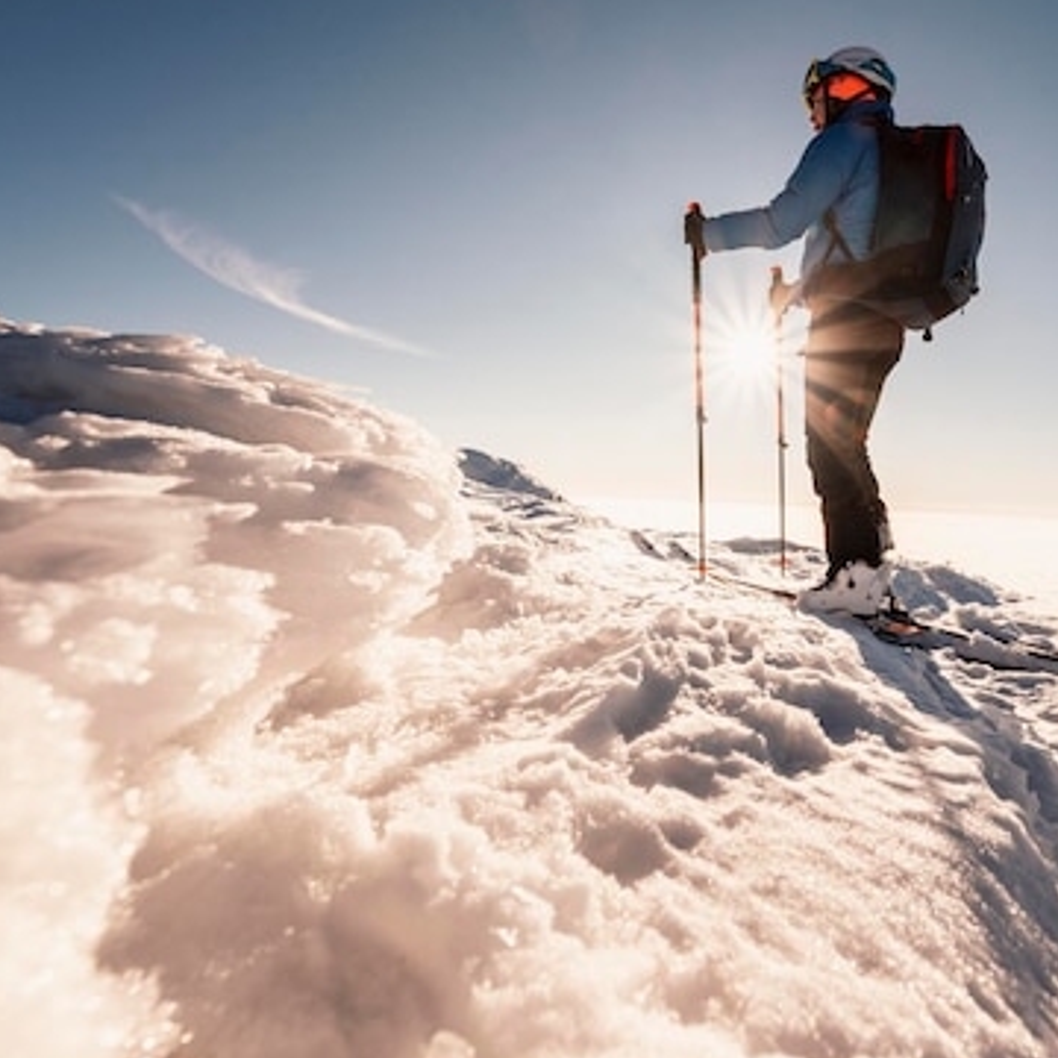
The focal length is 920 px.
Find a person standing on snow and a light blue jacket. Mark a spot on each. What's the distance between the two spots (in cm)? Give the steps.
Person standing on snow: at (833, 318), depth ≈ 303.3 cm
Light blue jacket: at (815, 195), depth ≈ 288.4 cm
Difference in the image plane ≈ 36.4 cm
Depth difference = 303.3 - 288.4 = 14.9 cm
Total distance = √(difference in the image plane² + depth difference²) = √(36.4² + 14.9²) = 39.3 cm
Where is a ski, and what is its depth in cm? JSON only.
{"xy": [965, 645], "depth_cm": 304.1}
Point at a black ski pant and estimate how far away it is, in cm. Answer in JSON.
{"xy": [847, 427], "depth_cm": 299.8}
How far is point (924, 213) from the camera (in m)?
2.823
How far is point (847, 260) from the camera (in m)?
2.922
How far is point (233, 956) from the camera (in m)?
0.953
